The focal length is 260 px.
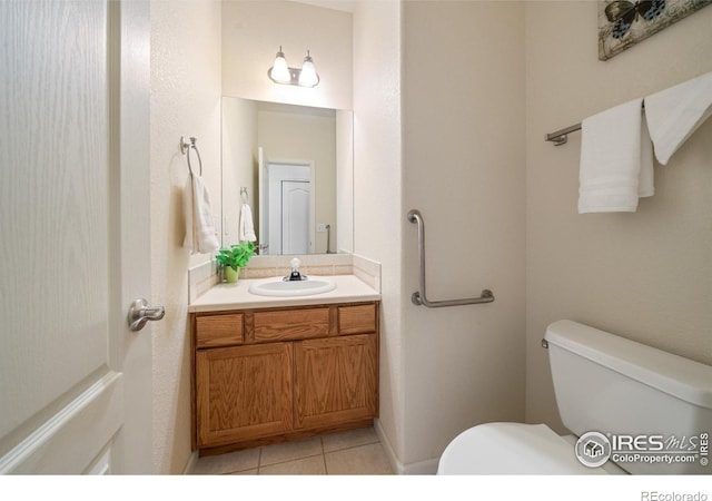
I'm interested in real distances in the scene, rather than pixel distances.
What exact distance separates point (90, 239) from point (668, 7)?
5.28 ft

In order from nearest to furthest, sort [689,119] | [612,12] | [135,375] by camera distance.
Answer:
[135,375] < [689,119] < [612,12]

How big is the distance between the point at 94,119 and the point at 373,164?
121 cm

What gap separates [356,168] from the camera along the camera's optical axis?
1.84m

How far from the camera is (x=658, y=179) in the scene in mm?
841

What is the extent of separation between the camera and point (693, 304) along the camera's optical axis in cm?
78

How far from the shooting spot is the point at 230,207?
1.81 meters

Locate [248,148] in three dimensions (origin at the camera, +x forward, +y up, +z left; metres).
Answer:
(1.87, 0.72, 0.76)

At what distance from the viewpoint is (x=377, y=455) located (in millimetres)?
1352

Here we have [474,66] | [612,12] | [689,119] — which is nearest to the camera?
[689,119]

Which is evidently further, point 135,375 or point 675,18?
point 675,18

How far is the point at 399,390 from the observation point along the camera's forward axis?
1199 mm

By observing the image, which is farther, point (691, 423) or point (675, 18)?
point (675, 18)

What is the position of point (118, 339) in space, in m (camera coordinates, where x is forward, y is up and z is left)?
(0.52, -0.18, 0.47)

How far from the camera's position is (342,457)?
1350 millimetres

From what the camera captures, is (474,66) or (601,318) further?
(474,66)

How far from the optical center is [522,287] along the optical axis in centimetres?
131

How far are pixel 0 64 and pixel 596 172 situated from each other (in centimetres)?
136

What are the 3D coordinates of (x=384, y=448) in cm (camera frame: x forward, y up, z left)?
(138, -103, -15)

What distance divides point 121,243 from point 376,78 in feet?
4.65

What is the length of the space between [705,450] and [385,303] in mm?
1023

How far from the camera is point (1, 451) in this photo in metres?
0.31

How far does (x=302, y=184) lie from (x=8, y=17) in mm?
1642
